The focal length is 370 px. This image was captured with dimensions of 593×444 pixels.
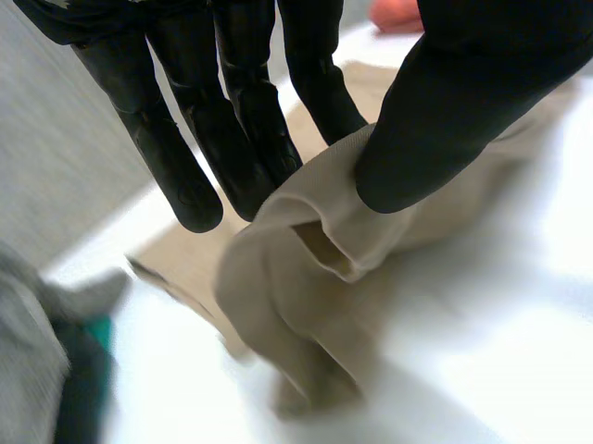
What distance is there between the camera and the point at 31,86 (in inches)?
23.94

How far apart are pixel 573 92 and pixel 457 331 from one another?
0.275 m

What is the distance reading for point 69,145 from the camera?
0.658m

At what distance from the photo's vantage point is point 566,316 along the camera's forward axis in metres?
0.218

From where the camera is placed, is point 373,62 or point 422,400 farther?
point 373,62

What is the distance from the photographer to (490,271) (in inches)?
10.16

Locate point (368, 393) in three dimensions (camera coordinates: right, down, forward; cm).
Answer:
(4.4, 10.6, 22.7)

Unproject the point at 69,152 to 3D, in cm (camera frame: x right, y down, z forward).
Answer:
(-41.7, -13.4, 65.9)

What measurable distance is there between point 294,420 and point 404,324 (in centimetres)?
9.8

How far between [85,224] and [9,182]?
0.137m

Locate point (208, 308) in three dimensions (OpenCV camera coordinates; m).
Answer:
(-0.084, 0.079, 0.346)

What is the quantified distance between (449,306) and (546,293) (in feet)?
0.194

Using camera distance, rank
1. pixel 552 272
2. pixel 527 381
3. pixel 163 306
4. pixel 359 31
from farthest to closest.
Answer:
pixel 359 31 → pixel 163 306 → pixel 552 272 → pixel 527 381

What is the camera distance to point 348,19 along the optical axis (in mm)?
992

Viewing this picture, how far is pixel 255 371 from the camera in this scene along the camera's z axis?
271 mm

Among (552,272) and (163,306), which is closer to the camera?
(552,272)

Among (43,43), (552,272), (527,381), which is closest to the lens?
(527,381)

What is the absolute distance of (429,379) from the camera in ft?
0.722

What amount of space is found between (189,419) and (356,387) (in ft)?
0.415

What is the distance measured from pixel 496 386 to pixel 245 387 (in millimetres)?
164

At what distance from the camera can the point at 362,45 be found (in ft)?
2.501

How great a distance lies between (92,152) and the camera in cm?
68.2

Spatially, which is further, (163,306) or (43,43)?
(43,43)
